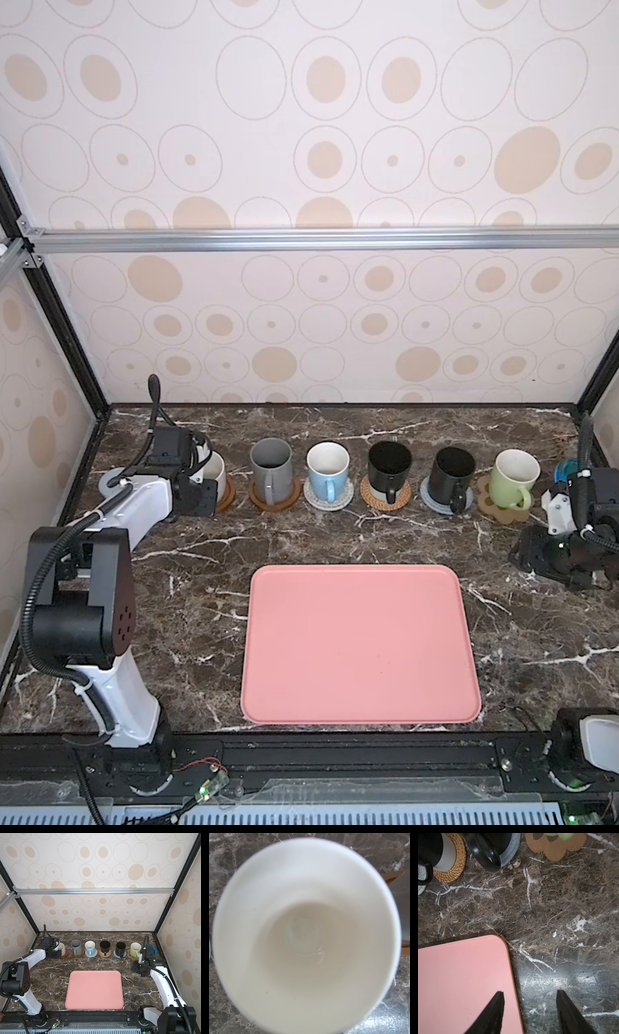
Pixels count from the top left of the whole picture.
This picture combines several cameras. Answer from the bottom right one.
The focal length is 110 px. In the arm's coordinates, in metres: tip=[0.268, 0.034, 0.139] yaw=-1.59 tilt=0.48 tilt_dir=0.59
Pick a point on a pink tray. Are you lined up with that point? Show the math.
Pink tray: pixel (448, 980)
Where the gripper would land: (548, 954)
Offset right in the image ≈ -0.259 m
Offset up in the image ≈ -0.082 m
Image right, in the arm's axes = (cos(yaw), sin(yaw)) = (cos(-1.59), sin(-1.59)) = (-0.019, -1.000)
Image up, in the arm's axes = (-sin(yaw), cos(yaw)) = (1.000, -0.019)
Move = offset right * image right + offset up * image up = -0.259 * (-0.019, -1.000) + (-0.082) * (1.000, -0.019) = (-0.077, 0.261) m
New position = tip + move = (0.268, 0.034) + (-0.077, 0.261) = (0.191, 0.295) m
Distance to move = sqrt((-0.077)^2 + 0.261^2) = 0.272 m
Lined up (within 0.02 m)? 0.272 >= 0.02, so no
